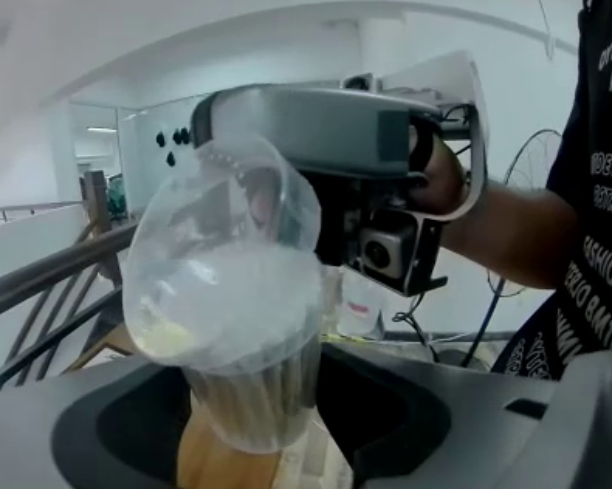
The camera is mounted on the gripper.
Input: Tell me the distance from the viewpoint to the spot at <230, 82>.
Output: approximately 9.4 feet
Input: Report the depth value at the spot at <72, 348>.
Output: approximately 4.5 feet
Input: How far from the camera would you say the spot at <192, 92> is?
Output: approximately 9.5 feet
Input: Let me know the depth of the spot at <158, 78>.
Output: approximately 9.1 feet
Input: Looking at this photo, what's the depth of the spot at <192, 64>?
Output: approximately 8.9 feet
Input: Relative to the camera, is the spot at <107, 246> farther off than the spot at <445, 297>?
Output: no
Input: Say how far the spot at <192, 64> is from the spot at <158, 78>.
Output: approximately 2.2 feet
